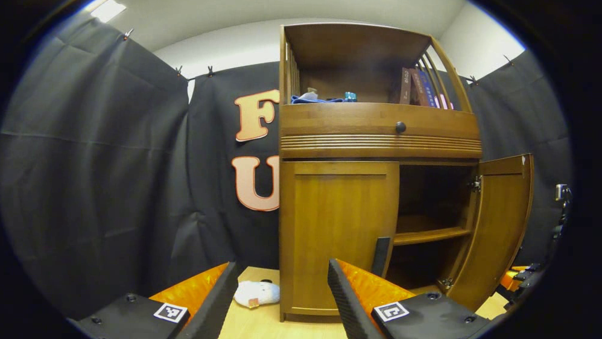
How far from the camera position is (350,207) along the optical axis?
0.43 meters

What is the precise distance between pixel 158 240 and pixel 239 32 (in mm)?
1748

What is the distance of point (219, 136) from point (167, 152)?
33.0 cm

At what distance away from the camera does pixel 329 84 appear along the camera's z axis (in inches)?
33.09

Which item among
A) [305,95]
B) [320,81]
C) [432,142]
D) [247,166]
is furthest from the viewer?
[247,166]

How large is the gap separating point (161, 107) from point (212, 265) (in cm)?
110.9

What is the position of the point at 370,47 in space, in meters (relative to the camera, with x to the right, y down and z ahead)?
(0.321, -0.610, 0.650)

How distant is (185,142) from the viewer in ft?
3.29

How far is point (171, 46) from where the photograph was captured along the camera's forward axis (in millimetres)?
1170

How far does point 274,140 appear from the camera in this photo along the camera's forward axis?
1.00 m

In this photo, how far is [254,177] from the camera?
38.87 inches

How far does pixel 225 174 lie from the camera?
1044mm

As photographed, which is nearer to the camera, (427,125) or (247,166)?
(427,125)

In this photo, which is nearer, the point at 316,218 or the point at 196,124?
the point at 316,218

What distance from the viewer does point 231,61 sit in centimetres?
112.0

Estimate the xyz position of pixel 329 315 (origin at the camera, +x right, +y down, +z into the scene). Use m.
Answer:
(0.102, 0.501, 0.425)

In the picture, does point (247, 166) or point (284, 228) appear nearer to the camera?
point (284, 228)

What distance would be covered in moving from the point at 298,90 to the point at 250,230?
0.86m

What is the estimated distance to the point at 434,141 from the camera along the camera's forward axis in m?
0.41

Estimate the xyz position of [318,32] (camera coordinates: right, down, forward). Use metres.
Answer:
(0.086, -0.616, 0.578)

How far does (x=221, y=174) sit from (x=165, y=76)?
78.5 centimetres

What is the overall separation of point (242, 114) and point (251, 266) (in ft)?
3.38

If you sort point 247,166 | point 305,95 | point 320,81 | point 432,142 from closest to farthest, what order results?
point 432,142, point 305,95, point 320,81, point 247,166
